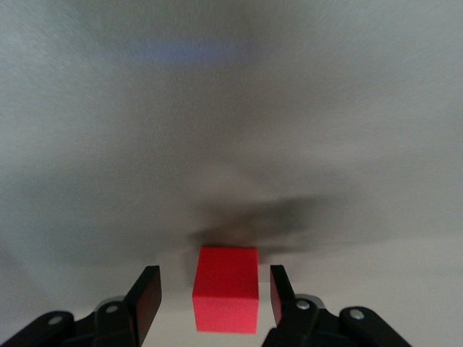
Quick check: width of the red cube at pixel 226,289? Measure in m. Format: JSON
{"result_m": 0.035}

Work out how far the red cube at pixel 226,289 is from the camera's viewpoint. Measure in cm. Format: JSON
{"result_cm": 15.0}

